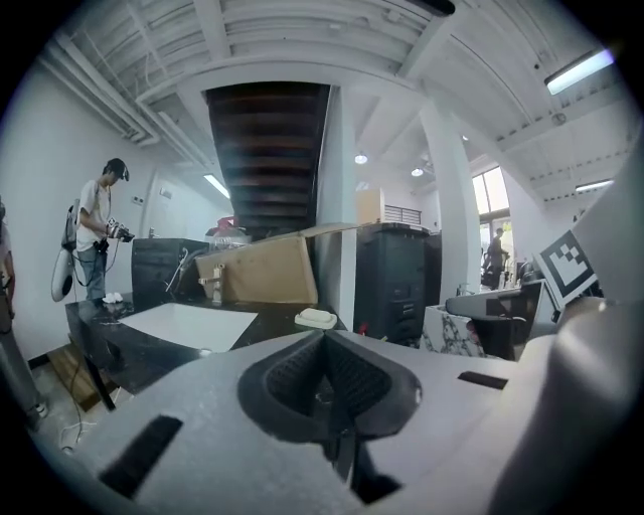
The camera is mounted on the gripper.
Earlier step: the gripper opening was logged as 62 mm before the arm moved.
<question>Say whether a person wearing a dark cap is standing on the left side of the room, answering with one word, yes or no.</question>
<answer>Yes</answer>
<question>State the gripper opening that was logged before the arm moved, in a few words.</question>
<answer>62 mm</answer>
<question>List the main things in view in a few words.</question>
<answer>Person, dark table, white sheet, tan board, staircase, pillars, ceiling lights</answer>
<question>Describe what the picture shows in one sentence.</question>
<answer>A wide-angle view from a gripper shows a white-walled workshop with a dark table, a tan board, a dark staircase overhead and a person standing on the left.</answer>
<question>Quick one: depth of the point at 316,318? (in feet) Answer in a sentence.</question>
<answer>The point at 316,318 lies at roughly 1.5 ft from the camera.</answer>
